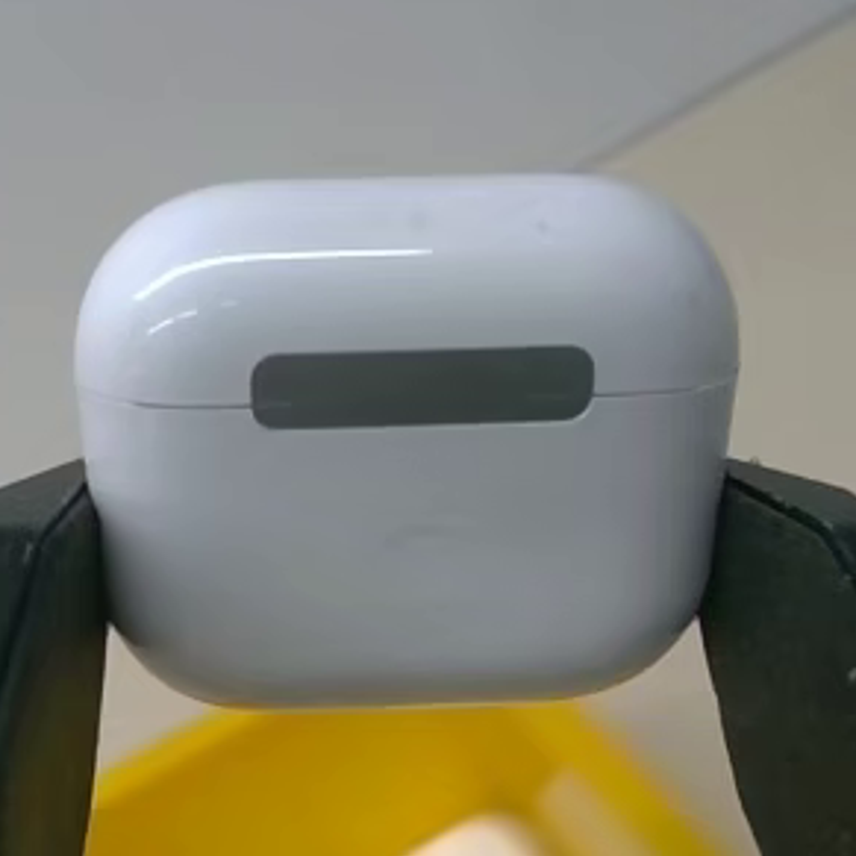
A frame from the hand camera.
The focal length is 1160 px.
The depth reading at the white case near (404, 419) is 8.4 centimeters.
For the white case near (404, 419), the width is 4.9 centimeters.
